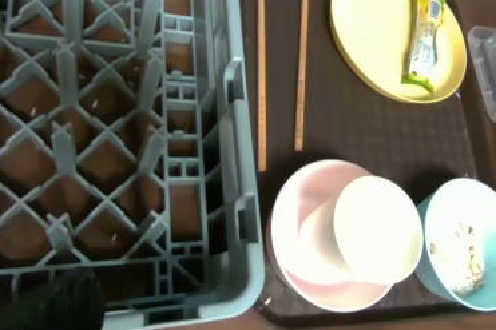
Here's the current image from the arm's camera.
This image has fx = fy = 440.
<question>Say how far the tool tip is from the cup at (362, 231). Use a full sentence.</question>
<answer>The separation between the fingertips and the cup at (362, 231) measures 221 millimetres.</answer>
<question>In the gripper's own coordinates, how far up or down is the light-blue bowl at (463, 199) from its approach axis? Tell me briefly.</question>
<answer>It's 176 millimetres down in the gripper's frame.</answer>
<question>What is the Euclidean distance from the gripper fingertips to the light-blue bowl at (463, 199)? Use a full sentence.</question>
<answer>The distance separating the light-blue bowl from the fingertips is 385 millimetres.</answer>
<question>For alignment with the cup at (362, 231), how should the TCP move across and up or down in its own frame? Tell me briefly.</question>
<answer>Move 48 millimetres right and 122 millimetres down.</answer>
